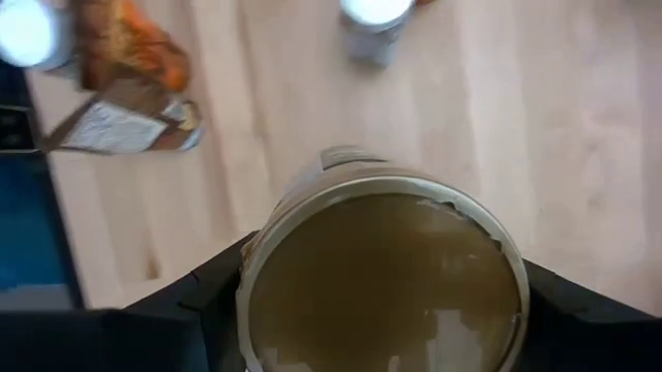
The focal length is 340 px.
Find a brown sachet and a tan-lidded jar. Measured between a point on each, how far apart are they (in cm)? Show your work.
Brown sachet: at (134, 119), depth ~ 24.8 cm
Tan-lidded jar: at (385, 285), depth ~ 6.9 cm
Offset in the image plane ~ 17.4 cm
Depth offset = 24.8 - 6.9 = 17.9 cm
Total distance = sqrt(offset in the image plane**2 + depth offset**2) = sqrt(17.4**2 + 17.9**2) = 25.0 cm
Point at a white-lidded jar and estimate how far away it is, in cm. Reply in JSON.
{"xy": [373, 19], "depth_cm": 19.8}
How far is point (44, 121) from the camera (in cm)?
33.5
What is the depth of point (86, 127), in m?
0.221
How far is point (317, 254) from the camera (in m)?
0.068
